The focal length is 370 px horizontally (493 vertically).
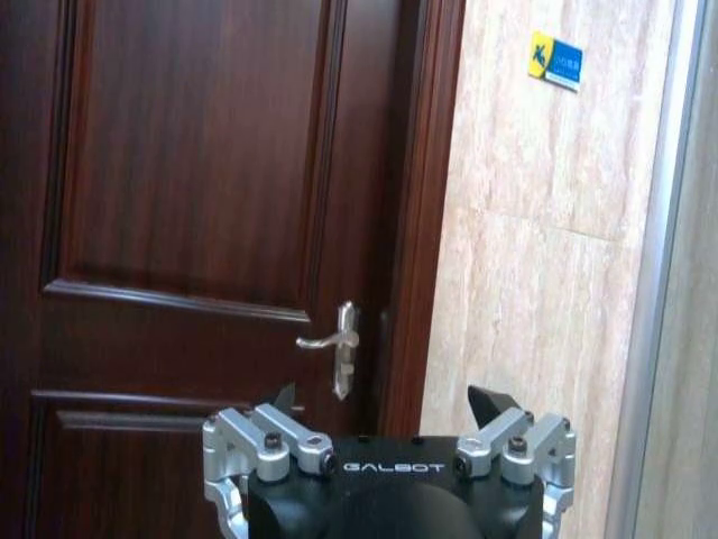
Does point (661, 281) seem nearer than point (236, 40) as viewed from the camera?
No

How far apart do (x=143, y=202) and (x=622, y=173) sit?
924 millimetres

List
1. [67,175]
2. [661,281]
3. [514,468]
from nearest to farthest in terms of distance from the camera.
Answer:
[514,468], [67,175], [661,281]

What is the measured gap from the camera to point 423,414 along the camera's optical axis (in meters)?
0.662

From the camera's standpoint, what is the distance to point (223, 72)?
0.637 m

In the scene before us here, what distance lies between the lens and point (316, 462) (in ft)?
0.396

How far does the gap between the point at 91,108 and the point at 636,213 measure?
1.042 m

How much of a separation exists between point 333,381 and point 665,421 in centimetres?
71.1

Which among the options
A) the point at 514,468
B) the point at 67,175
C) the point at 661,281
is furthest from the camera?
the point at 661,281

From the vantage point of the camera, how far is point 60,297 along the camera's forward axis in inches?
22.91

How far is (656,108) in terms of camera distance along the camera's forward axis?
0.779 m

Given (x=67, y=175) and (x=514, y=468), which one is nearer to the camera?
(x=514, y=468)

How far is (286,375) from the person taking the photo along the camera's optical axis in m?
0.681

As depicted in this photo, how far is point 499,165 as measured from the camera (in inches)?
26.88

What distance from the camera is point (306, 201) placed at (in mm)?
683

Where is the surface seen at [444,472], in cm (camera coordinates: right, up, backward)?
(2.7, -5.1, -12.2)

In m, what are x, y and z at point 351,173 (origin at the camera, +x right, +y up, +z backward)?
(-0.026, 0.137, -0.702)

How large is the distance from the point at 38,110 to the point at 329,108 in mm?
458

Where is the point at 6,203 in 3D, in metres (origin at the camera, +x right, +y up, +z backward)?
(-0.551, 0.073, -0.558)

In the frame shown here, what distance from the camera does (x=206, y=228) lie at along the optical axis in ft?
2.096

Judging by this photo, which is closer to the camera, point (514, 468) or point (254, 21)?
point (514, 468)

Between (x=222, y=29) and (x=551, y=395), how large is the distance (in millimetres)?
806

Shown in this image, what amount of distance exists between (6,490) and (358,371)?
0.584 metres
